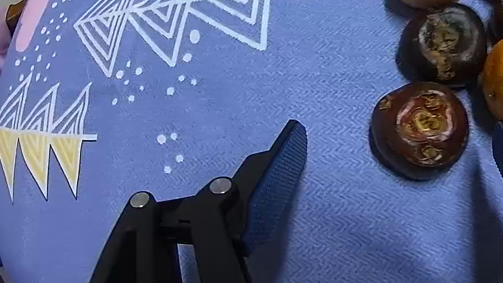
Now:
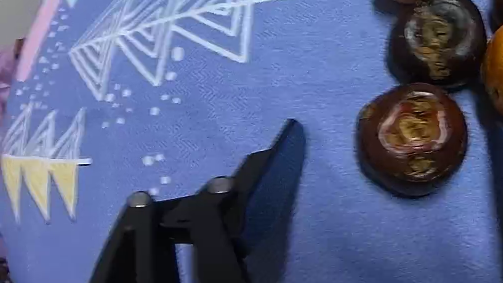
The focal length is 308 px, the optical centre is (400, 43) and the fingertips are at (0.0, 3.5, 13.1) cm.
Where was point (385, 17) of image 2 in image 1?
[397, 19]
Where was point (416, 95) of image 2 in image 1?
[429, 93]
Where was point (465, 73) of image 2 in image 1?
[467, 76]
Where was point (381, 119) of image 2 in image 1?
[399, 111]
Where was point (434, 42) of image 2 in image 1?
[442, 47]
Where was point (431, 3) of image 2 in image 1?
[442, 12]
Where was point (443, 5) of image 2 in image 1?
[452, 15]
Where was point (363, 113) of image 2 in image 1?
[381, 104]
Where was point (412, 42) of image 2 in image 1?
[424, 46]
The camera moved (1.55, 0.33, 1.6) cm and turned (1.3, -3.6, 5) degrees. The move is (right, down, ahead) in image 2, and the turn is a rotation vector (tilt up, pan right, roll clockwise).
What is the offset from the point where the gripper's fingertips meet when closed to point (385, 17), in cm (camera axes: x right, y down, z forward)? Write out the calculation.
In image 1: (397, 19)
Lens distortion: small
Corrected for the turn = (397, 19) rotated by (-1.3, 3.6, -5) degrees = (415, 25)
Parallax in x = 415 − 385 = 30 px
Pixels from centre = 415 − 400 = 15 px
Depth = (focal length × move right − pixels from centre × move ahead) / parallax = (308 × 1.55 − 15 × 1.6) / 30 = (477.4 − 24) / 30 = 453.4 / 30 = 15.1 cm
Right of the camera = (x − centre x) × depth / focal length = (385 − 400) × 15.1 / 308 = -0.7 cm
Down from the camera = (y − centre y) × depth / focal length = (17 − 43) × 15.1 / 308 = -1.3 cm
From the fingertips = (right, down, depth) − fingertips = (-0.7, -1.3, 15.1) − (0.0, 3.5, 13.1) = (-0.7, -4.8, 2.0) cm
Between the fingers? no
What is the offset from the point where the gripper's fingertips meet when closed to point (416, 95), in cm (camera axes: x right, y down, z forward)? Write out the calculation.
In image 1: (429, 93)
Lens distortion: small
Corrected for the turn = (429, 93) rotated by (-1.3, 3.6, -5) degrees = (453, 97)
Parallax in x = 453 − 416 = 37 px
Pixels from centre = 453 − 400 = 53 px
Depth = (focal length × move right − pixels from centre × move ahead) / parallax = (308 × 1.55 − 53 × 1.6) / 37 = (477.4 − 84.8) / 37 = 392.6 / 37 = 10.6 cm
Right of the camera = (x − centre x) × depth / focal length = (416 − 400) × 10.6 / 308 = 0.6 cm
Down from the camera = (y − centre y) × depth / focal length = (95 − 43) × 10.6 / 308 = 1.8 cm
From the fingertips = (right, down, depth) − fingertips = (0.6, 1.8, 10.6) − (0.0, 3.5, 13.1) = (0.6, -1.7, -2.5) cm
Between the fingers? no
